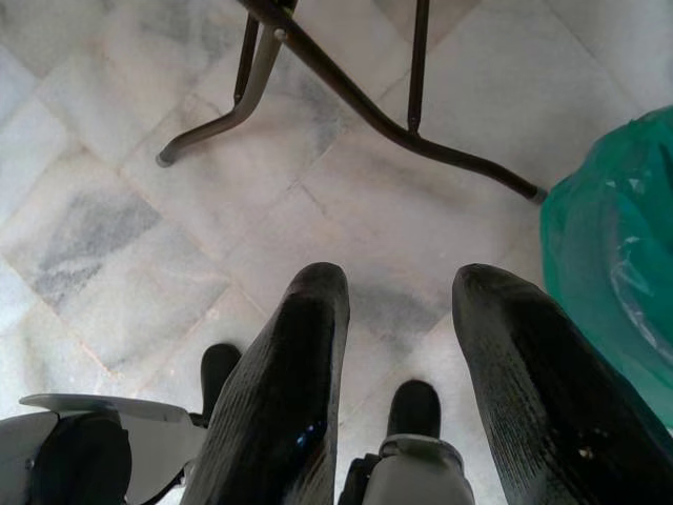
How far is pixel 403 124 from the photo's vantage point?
711 mm

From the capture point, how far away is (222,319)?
0.69m

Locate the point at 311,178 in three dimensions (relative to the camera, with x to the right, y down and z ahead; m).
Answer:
(-0.042, -0.120, 0.713)

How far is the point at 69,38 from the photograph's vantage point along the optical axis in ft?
2.88

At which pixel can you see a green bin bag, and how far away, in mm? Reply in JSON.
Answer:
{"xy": [615, 263], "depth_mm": 358}

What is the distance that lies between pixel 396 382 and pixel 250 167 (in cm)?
42.8

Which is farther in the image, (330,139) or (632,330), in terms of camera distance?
(330,139)

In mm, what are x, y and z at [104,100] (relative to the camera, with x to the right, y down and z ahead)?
(-452, -291, 820)

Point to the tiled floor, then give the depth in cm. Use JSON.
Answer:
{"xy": [126, 189], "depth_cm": 76.4}

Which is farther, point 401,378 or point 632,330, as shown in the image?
point 401,378

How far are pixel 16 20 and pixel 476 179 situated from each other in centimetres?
102.0

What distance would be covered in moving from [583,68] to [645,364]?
0.54 meters

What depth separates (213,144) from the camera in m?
0.75

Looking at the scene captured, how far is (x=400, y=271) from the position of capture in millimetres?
665

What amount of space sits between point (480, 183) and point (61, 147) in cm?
77.5

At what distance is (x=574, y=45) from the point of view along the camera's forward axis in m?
0.71

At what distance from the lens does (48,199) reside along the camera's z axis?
30.96 inches

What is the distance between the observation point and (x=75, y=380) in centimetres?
70.4

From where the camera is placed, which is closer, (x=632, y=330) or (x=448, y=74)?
(x=632, y=330)
